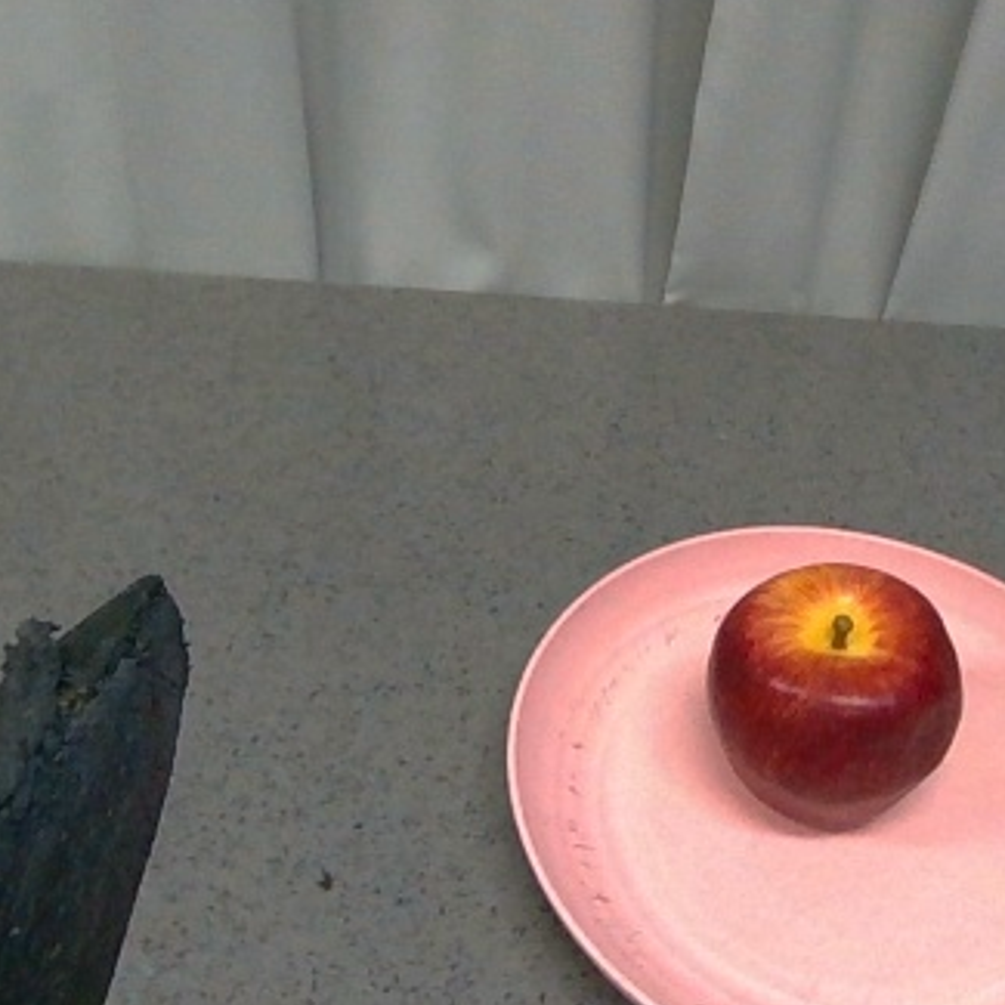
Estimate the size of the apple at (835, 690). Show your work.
Physical span ≈ 7.9 cm
Opposite edges: (778, 576), (893, 806)
Span in the image = sqrt((893 - 778)^2 + (806 - 576)^2) = 257 px
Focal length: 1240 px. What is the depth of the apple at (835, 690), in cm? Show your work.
Depth = focal length * physical span / span in the image = 1240 * 7.9 / 257 = 38.1 cm
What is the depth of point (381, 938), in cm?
37.0
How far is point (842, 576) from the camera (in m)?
0.403
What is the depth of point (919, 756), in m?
0.377
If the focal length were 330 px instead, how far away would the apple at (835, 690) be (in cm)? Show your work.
Depth = focal length * physical span / span in the image = 330 * 7.9 / 257 = 10.1 cm
